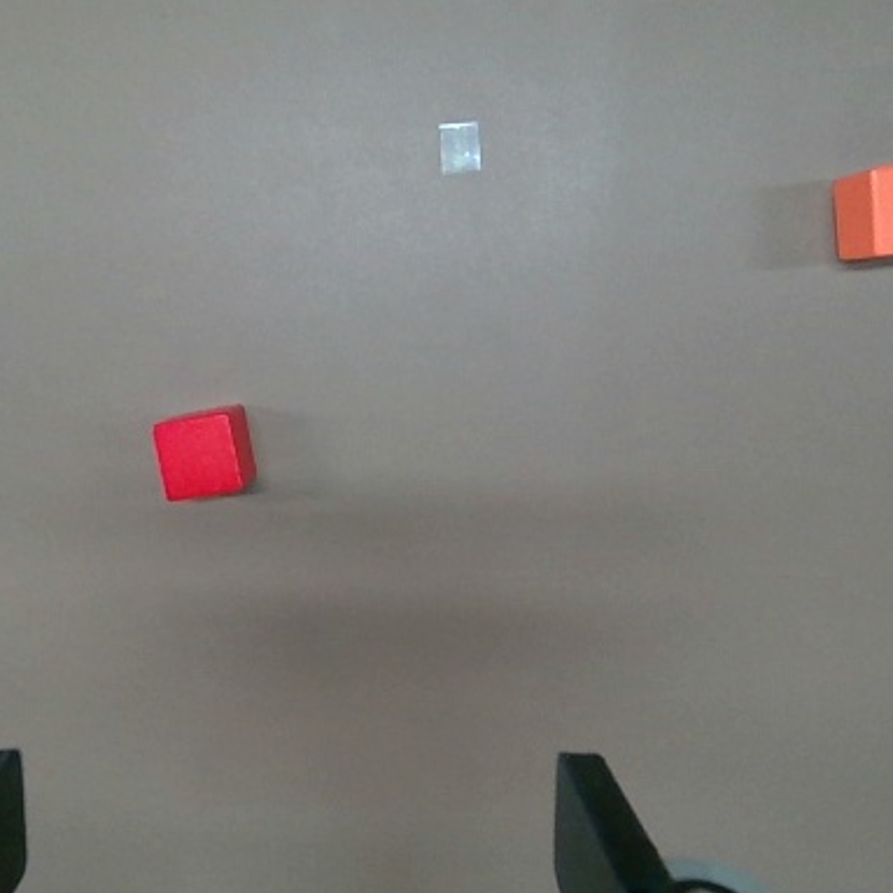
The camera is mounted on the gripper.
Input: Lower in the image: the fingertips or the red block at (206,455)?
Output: the fingertips
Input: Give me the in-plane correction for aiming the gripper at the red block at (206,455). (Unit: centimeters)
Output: left 7.8 centimeters, then up 1.3 centimeters
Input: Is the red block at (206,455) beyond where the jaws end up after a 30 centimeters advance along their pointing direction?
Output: yes
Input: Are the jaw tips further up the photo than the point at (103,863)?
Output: yes
